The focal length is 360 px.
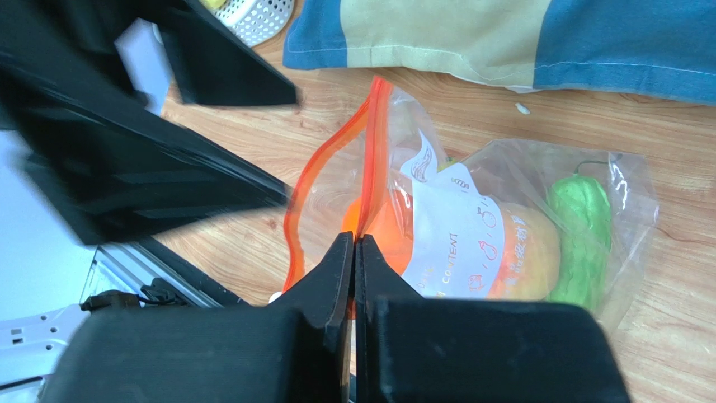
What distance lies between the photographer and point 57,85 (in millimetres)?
106

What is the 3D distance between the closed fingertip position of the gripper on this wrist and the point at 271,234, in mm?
362

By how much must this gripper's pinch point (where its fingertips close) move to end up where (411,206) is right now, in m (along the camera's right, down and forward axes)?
(0.026, -0.014, 0.012)

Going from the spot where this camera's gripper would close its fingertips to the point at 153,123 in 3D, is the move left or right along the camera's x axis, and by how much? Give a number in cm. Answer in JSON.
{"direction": "left", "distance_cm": 7.1}

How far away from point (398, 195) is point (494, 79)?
20.8 centimetres

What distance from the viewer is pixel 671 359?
0.906 feet

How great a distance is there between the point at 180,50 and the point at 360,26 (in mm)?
210

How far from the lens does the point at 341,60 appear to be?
0.392m

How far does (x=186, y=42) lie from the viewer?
0.653 feet

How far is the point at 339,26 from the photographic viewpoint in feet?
1.214

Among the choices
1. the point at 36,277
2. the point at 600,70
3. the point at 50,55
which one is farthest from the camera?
the point at 36,277

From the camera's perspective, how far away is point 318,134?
47.5 centimetres

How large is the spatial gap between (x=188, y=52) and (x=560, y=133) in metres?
0.315

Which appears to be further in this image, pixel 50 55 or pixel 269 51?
pixel 269 51

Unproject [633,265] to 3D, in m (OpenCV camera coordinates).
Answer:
(0.227, 0.053, 0.289)

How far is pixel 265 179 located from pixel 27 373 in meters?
0.407

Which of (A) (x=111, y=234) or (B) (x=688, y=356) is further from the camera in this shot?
(B) (x=688, y=356)

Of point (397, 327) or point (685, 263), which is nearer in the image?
point (397, 327)

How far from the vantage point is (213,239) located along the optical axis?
21.65 inches

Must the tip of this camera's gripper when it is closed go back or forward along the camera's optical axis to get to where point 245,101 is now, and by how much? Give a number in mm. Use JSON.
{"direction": "forward", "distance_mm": 77}

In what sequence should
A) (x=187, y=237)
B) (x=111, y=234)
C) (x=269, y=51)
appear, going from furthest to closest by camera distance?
(x=187, y=237) → (x=269, y=51) → (x=111, y=234)

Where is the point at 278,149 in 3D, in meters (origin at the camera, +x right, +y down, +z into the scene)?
(-0.106, -0.072, 0.507)

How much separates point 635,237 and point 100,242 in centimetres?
35.8

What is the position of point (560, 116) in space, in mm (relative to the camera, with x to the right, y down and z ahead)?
(194, -79, 335)

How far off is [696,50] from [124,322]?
1.048 ft

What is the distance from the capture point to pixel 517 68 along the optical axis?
0.967 ft

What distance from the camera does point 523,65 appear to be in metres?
0.292
